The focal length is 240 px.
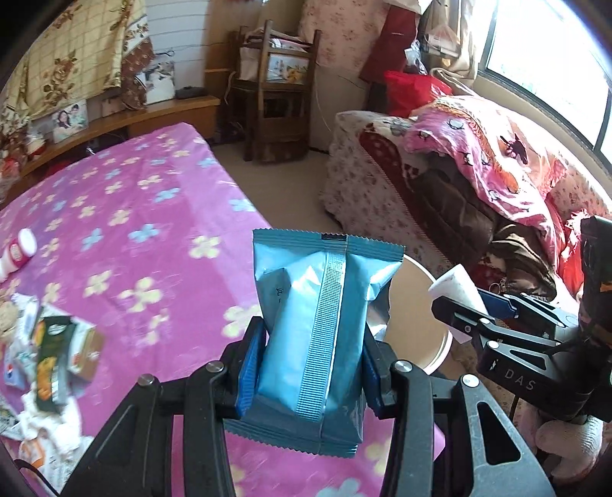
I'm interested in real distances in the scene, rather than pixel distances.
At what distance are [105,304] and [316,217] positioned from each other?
95.0 centimetres

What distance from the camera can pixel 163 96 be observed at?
0.99m

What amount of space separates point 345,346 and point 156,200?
1.150ft

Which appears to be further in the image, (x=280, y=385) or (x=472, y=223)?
(x=472, y=223)

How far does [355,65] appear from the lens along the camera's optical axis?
110.3 cm

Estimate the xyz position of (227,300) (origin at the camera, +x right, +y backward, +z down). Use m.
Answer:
(-0.077, -0.220, 0.037)

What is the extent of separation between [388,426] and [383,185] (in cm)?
69.2

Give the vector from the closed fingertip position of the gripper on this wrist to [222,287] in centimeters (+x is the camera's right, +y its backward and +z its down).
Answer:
(-8.5, -9.7, -0.9)

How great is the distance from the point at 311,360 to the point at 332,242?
0.215 feet

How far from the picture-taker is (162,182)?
337mm

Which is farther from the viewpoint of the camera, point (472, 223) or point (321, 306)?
point (472, 223)

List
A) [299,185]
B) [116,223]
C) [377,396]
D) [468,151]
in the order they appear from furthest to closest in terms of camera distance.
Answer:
1. [299,185]
2. [468,151]
3. [116,223]
4. [377,396]

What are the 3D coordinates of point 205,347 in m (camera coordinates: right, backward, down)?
(-0.087, -0.184, 0.074)

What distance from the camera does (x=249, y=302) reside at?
222mm

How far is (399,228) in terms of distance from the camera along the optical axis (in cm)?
70.4

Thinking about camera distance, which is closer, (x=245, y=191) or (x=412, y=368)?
(x=412, y=368)

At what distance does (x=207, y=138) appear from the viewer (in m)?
1.22

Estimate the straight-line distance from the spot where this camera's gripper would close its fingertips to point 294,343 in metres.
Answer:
0.04

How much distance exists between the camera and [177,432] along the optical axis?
12.8cm

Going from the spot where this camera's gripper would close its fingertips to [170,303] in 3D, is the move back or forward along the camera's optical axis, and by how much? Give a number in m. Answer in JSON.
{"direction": "forward", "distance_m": 0.073}

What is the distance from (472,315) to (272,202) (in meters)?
1.05

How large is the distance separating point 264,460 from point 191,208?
0.31 m

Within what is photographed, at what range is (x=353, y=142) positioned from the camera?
2.422ft

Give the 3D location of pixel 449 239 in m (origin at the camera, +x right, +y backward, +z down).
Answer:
(0.371, -0.523, -0.060)

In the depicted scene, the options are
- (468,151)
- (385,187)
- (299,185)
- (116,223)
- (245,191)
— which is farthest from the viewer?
(299,185)

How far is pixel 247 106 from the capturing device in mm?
1105

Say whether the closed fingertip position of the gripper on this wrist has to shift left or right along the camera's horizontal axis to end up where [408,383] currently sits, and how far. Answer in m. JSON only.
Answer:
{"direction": "right", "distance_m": 0.035}
